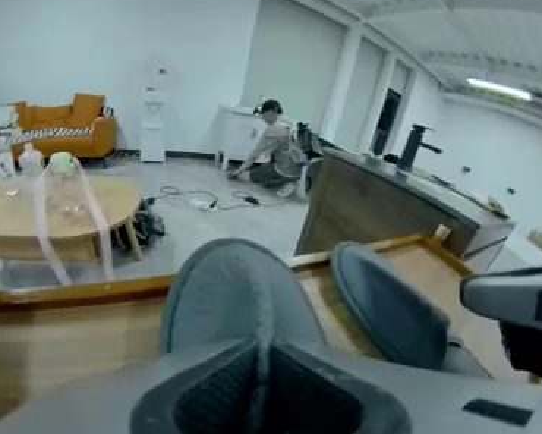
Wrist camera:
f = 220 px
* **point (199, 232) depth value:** 1.40 metres
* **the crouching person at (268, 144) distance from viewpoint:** 2.14 metres
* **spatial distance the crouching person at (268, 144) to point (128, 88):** 1.83 metres
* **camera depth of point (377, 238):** 0.52 metres
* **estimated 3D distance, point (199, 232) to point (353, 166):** 1.10 metres
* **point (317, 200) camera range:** 0.72 metres
